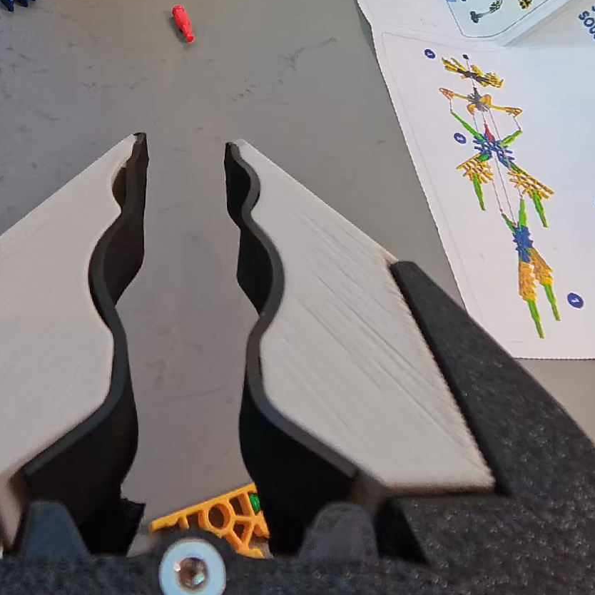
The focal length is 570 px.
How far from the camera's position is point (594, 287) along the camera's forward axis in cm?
27.5

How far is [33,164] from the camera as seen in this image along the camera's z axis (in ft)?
0.652

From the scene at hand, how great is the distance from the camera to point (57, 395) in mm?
71

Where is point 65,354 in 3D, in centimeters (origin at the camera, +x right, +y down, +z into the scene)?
(-3.2, 0.8, 7.6)

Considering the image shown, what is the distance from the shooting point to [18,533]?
64 millimetres

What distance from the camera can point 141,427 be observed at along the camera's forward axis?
0.177 m

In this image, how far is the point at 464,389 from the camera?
0.270ft

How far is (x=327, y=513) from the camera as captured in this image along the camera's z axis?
0.216ft

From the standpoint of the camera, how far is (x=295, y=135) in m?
0.257

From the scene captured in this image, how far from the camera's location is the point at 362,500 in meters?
0.070
